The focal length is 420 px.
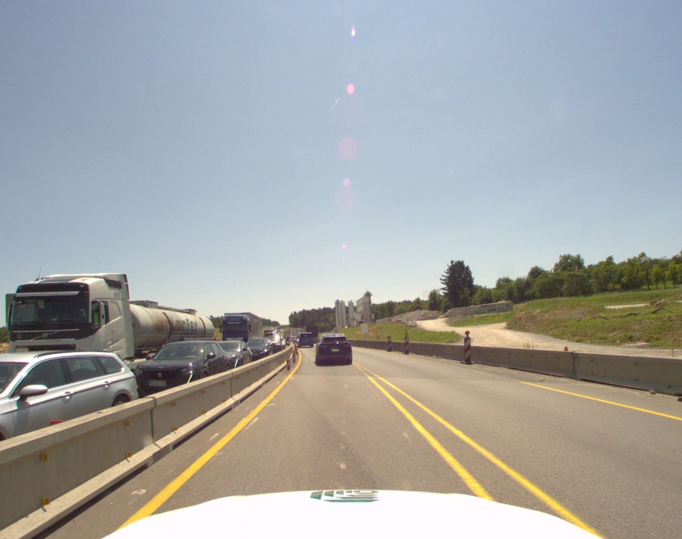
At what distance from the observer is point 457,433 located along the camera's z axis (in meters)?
5.96

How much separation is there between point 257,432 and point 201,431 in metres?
0.98

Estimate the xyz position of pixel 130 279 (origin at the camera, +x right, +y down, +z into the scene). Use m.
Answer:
(-7.48, 0.40, 14.82)

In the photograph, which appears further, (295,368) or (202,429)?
(295,368)

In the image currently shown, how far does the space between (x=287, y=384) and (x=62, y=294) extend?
7.35m

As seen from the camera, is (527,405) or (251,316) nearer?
(527,405)

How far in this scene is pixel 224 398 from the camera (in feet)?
28.2

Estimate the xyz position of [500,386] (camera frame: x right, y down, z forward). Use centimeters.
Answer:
(430, 313, 1092)

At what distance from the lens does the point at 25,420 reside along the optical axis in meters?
4.77

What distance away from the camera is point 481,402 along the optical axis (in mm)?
8442

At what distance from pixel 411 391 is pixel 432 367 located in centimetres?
696

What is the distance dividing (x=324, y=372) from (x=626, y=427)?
11.9 m

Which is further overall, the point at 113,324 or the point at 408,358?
the point at 408,358

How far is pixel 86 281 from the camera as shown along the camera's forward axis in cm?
1300

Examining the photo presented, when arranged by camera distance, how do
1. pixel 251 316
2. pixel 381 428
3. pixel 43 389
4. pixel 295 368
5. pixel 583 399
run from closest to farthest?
pixel 43 389, pixel 381 428, pixel 583 399, pixel 295 368, pixel 251 316

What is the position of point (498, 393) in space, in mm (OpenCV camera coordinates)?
(3776, 2935, 9686)

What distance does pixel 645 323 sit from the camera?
32525 millimetres

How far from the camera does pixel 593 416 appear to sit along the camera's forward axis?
676 cm

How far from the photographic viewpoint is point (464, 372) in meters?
14.8

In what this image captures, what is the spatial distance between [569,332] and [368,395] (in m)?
35.6

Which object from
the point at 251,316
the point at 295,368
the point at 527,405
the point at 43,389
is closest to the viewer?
the point at 43,389

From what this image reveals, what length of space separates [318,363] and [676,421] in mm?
15720

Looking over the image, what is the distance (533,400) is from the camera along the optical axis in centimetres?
852
